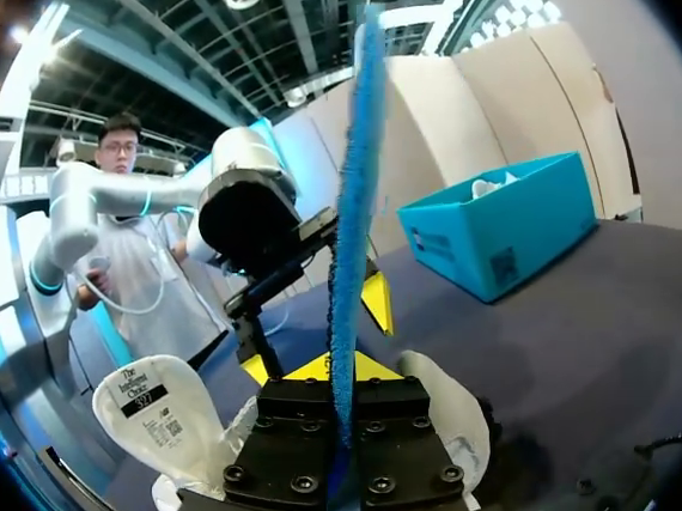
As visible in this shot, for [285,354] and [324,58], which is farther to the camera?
[324,58]

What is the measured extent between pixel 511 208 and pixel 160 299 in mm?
938

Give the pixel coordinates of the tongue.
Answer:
[150,421]

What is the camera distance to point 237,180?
0.536ft

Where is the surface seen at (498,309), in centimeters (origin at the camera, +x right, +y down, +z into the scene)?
(20.3, 6.9, 27.5)

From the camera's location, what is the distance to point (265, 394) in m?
0.073

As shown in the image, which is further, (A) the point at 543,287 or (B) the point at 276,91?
(B) the point at 276,91

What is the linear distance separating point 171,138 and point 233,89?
1982 mm

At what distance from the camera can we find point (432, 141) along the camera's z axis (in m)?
1.455

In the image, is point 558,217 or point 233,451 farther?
point 558,217

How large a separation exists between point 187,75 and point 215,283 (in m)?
4.703

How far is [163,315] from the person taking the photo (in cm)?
66.0

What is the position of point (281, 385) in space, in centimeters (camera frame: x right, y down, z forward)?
(-2.1, 4.6, 8.0)

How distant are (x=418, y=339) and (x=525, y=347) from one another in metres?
0.148

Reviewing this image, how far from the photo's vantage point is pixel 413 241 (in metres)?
0.585

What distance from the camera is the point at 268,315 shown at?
2.622 ft

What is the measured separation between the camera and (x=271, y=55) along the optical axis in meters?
4.198

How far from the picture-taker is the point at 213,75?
3.874 metres
